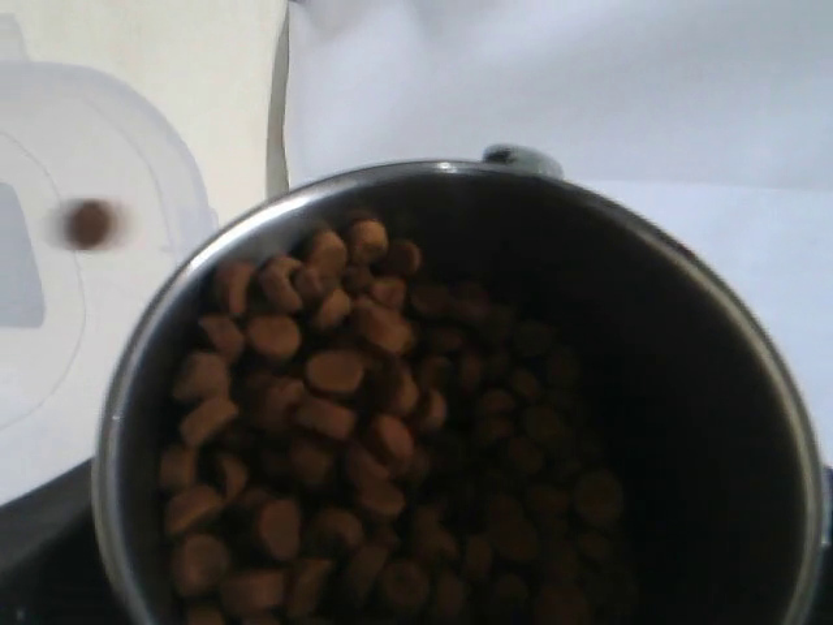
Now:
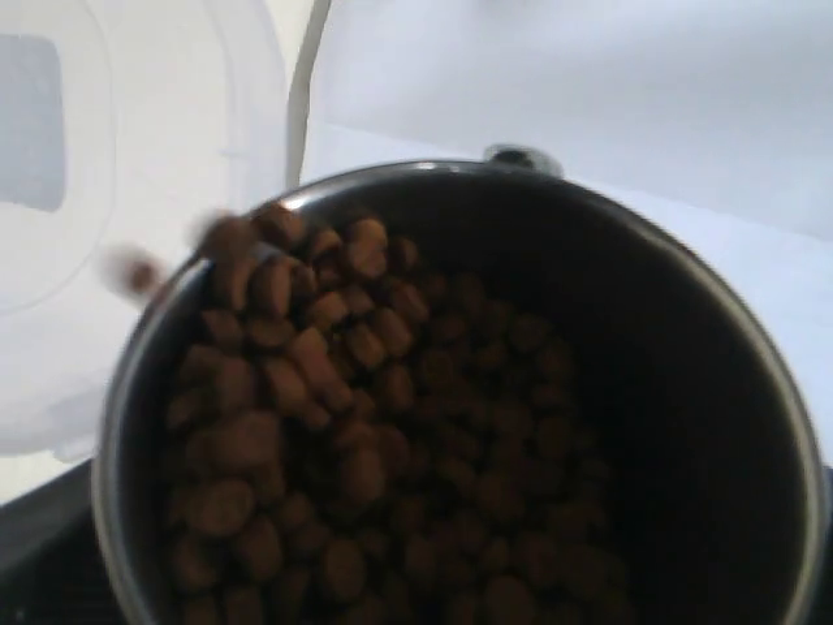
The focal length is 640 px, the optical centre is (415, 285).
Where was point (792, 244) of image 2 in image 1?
[764, 196]
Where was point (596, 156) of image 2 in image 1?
[559, 152]
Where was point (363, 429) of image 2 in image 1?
moved
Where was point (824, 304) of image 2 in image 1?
[807, 248]
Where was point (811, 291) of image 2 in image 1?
[792, 238]
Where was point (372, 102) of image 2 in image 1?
[342, 145]
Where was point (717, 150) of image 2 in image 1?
[673, 121]
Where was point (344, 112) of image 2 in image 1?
[318, 161]
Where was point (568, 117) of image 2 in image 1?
[525, 121]
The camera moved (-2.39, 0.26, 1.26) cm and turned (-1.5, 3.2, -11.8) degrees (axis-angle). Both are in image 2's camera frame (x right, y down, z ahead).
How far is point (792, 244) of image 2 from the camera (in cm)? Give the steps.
Same point in image 1: (764, 196)
Lens distortion: small
Without the rotation = (764, 196) rotated by (1.5, -3.2, 11.8) degrees = (732, 250)
Shift in x = 732 − 792 = -60 px
Pixels from centre = 732 − 415 = 317 px
Depth = (focal length × move right − pixels from centre × move ahead) ÷ shift = (640 × (-2.39) − 317 × 1.26) ÷ (-60) = (-1529.6 − 399.42) ÷ (-60) = -1929.02 ÷ (-60) = 32.2 cm
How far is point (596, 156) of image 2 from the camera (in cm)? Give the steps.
Same point in image 1: (559, 152)
Lens distortion: small
Without the rotation = (559, 152) rotated by (1.5, -3.2, 11.8) degrees = (548, 165)
Shift in x = 548 − 596 = -48 px
Pixels from centre = 548 − 415 = 133 px
Depth = (focal length × move right − pixels from centre × move ahead) ÷ shift = (640 × (-2.39) − 133 × 1.26) ÷ (-48) = (-1529.6 − 167.58) ÷ (-48) = -1697.18 ÷ (-48) = 35.4 cm
